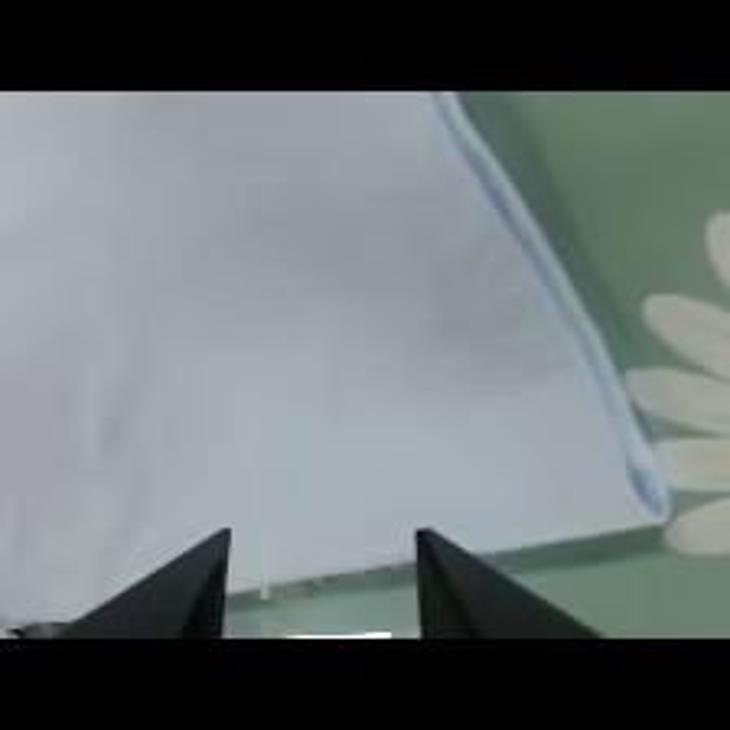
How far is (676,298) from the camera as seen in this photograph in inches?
7.06

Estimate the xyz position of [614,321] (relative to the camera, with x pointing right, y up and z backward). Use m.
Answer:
(0.075, 0.021, -0.189)

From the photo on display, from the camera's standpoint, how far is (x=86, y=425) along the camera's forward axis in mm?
332

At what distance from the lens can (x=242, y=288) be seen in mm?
253

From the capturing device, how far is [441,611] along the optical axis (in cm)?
17.1

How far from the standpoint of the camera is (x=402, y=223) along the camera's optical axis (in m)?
0.212

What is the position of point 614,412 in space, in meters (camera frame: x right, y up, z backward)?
(0.079, -0.002, -0.198)

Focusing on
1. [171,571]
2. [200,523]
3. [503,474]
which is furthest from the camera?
[200,523]

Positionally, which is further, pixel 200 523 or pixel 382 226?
pixel 200 523

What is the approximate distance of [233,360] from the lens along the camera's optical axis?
0.880ft

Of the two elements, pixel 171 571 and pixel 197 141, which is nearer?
pixel 171 571

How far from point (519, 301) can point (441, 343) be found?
0.027 meters

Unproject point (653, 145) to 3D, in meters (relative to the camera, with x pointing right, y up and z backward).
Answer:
(0.076, 0.059, -0.171)

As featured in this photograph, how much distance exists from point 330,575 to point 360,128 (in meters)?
0.160

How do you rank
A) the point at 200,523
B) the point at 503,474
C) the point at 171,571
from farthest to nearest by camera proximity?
the point at 200,523 → the point at 503,474 → the point at 171,571

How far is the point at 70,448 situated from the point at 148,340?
8.7 cm

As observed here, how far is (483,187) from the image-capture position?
0.195 m

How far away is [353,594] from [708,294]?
16.2 centimetres

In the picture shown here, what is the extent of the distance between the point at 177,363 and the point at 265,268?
2.42 inches

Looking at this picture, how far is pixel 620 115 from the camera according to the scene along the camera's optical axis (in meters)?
0.172

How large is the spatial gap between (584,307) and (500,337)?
0.081 ft

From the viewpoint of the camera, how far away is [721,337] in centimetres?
17.7
